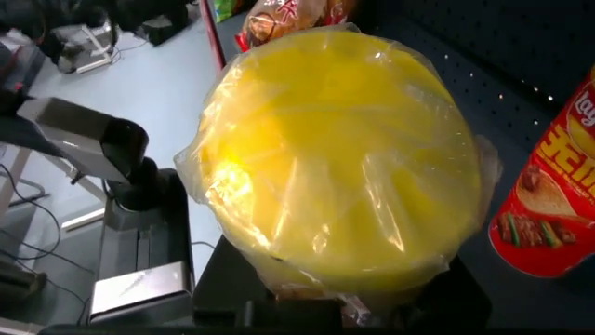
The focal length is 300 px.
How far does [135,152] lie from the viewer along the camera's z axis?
0.425 metres

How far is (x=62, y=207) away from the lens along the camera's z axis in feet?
5.469

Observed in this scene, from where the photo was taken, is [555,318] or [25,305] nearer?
[555,318]

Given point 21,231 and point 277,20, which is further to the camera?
point 21,231

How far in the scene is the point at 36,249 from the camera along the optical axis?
151.0cm

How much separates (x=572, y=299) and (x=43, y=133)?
1.882 ft

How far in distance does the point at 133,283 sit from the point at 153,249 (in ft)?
0.191

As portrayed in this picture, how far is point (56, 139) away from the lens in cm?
38.7

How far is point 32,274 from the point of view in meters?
1.388

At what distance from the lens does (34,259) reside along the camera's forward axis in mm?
1484

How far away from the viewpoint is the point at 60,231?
1.561 meters

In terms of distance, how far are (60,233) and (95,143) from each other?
1.548 m

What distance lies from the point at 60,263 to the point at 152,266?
134.4 centimetres

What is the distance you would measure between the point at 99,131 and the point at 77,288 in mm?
1331

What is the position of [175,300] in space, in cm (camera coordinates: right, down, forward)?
(-18.6, 20.6, 46.7)

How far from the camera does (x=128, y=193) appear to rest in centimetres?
51.2

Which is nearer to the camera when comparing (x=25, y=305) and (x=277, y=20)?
(x=277, y=20)

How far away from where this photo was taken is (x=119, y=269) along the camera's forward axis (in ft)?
1.583

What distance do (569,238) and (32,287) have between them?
184.7 centimetres

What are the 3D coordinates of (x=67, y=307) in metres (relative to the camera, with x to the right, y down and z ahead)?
(-0.986, 0.608, 1.300)

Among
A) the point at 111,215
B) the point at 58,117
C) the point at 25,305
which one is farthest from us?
the point at 25,305

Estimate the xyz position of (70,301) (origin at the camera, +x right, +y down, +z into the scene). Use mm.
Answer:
(-987, 588, 1317)

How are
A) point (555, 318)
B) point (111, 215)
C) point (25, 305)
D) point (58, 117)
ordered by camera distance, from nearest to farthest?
point (555, 318) → point (58, 117) → point (111, 215) → point (25, 305)
